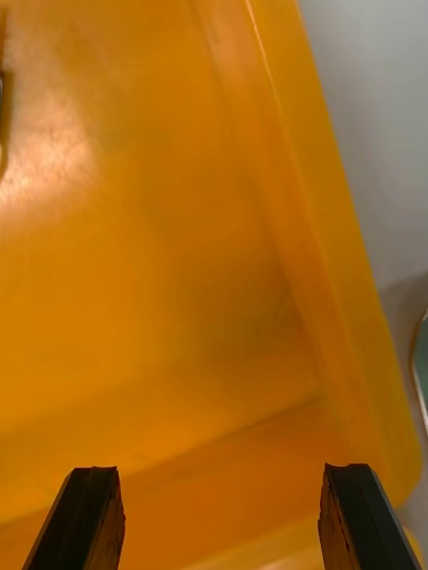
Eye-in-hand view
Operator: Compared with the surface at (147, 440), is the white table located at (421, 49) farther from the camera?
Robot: No
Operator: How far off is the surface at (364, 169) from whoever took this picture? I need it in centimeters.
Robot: Around 21.6 cm
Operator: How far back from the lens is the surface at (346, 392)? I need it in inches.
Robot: Around 8.0 in
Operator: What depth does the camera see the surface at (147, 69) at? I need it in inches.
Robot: Around 7.5 in
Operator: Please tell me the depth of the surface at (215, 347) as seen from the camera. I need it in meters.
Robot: Around 0.236 m
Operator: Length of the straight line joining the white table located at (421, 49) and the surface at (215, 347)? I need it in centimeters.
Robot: Around 17.4 cm
